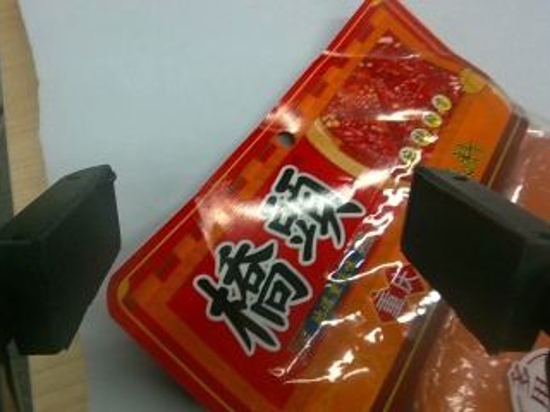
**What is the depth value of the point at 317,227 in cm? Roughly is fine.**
14cm

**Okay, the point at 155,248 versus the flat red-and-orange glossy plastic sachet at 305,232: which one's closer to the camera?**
The point at 155,248

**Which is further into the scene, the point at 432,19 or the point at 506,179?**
The point at 432,19

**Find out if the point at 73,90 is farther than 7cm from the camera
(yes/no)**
Yes

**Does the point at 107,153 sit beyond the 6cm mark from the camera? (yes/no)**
Yes

